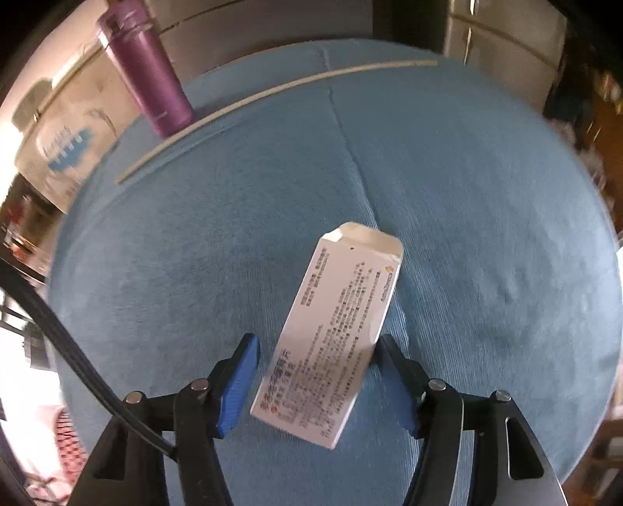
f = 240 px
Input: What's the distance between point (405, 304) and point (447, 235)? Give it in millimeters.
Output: ~60 millimeters.
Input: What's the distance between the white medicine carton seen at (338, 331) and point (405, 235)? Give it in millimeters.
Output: ~78 millimeters.
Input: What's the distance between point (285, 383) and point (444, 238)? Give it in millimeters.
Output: ~132 millimeters.
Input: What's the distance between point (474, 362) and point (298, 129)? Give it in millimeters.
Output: ~235 millimeters.
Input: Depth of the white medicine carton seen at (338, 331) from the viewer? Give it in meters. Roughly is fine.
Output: ~0.11 meters.
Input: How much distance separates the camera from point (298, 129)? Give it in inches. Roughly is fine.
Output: ~8 inches.
